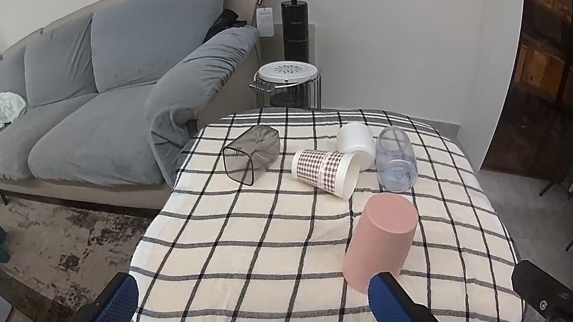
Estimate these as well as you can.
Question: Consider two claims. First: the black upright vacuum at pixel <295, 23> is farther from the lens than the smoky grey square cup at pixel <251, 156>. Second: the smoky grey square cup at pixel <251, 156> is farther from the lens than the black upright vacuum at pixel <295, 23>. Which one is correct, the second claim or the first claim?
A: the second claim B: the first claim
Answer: B

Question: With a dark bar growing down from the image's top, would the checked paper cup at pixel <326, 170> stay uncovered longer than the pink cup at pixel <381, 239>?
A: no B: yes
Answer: A

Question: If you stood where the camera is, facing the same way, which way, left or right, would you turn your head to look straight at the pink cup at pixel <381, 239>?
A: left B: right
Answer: B

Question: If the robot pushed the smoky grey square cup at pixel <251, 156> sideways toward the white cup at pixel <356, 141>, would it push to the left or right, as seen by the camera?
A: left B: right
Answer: B

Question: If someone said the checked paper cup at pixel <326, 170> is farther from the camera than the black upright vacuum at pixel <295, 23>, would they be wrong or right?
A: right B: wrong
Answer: B

